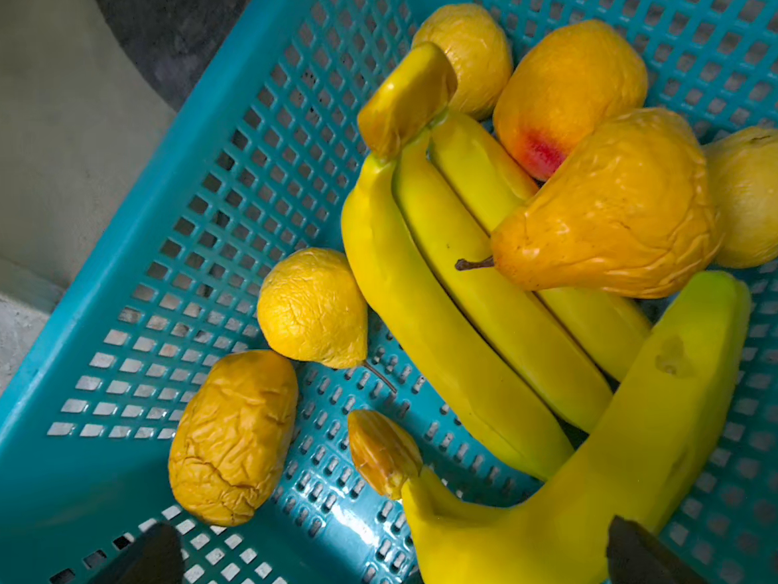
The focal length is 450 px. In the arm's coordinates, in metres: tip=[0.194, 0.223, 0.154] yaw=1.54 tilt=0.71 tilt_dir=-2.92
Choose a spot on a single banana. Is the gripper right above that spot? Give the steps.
Single banana: at (603, 450)
Where the gripper would land: (443, 457)
Error right in the image ≈ 0.061 m
Error up in the image ≈ 0.012 m
Image right, in the arm's axes = (cos(yaw), sin(yaw)) = (cos(1.54), sin(1.54)) = (0.031, 1.000)
Image up, in the arm's axes = (-sin(yaw), cos(yaw)) = (-1.000, 0.031)
Move = error right × image right + error up × image up = 0.061 × (0.031, 1.000) + 0.012 × (-1.000, 0.031) = (-0.010, 0.061) m
Goal = tip + move = (0.194, 0.223) + (-0.010, 0.061) = (0.184, 0.284) m
Length of the move = √((-0.010)² + 0.061²) = 0.062 m
Lined up (within 0.02 m)? 0.062 ≥ 0.02, so no
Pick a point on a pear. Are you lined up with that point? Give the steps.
Pear: at (617, 210)
Where the gripper would land: (443, 457)
Error right in the image ≈ 0.071 m
Error up in the image ≈ 0.088 m
Image right, in the arm's axes = (cos(yaw), sin(yaw)) = (cos(1.54), sin(1.54)) = (0.031, 1.000)
Image up, in the arm's axes = (-sin(yaw), cos(yaw)) = (-1.000, 0.031)
Move = error right × image right + error up × image up = 0.071 × (0.031, 1.000) + 0.088 × (-1.000, 0.031) = (-0.086, 0.074) m
Goal = tip + move = (0.194, 0.223) + (-0.086, 0.074) = (0.108, 0.297) m
Length of the move = √((-0.086)² + 0.074²) = 0.113 m
Lined up (within 0.02 m)? 0.113 ≥ 0.02, so no
